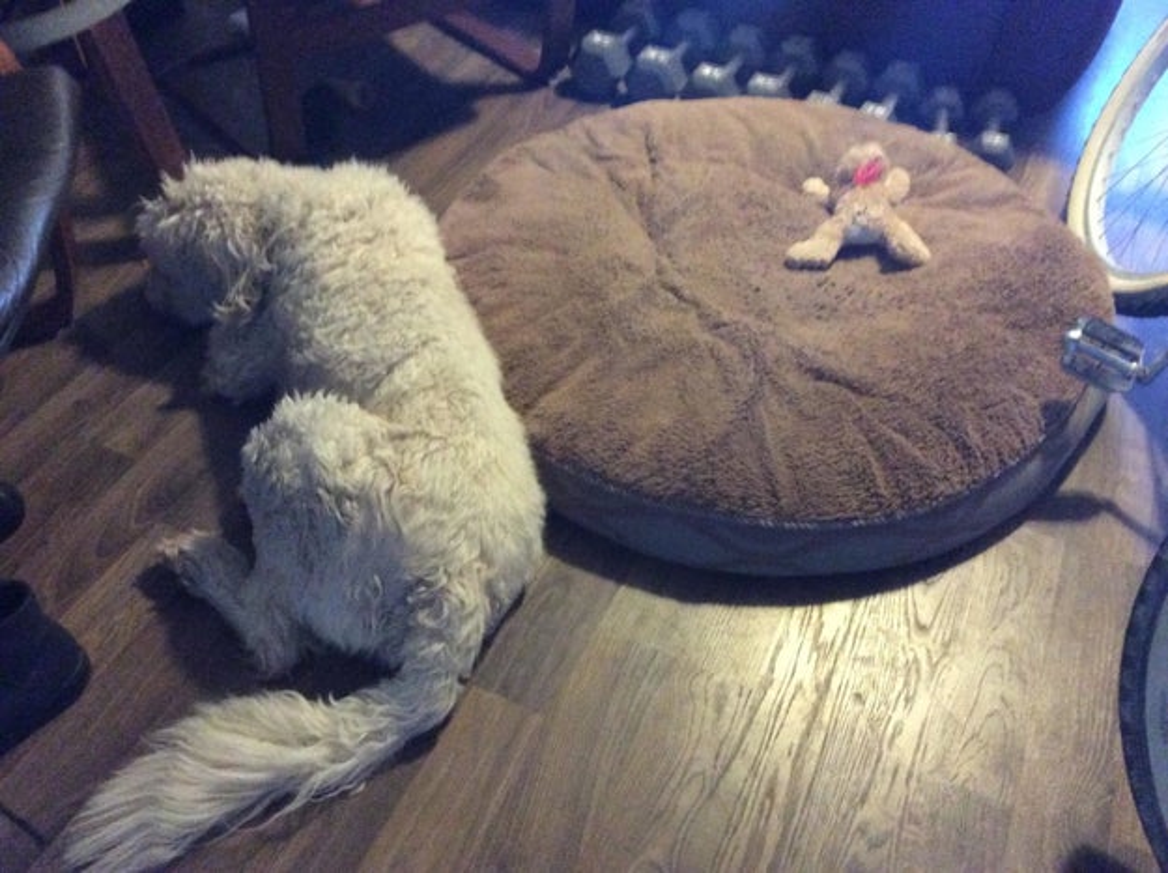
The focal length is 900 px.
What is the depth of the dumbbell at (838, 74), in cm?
200.8
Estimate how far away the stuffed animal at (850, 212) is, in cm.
153.5
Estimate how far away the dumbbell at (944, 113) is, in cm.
197.0
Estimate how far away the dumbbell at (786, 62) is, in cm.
202.3
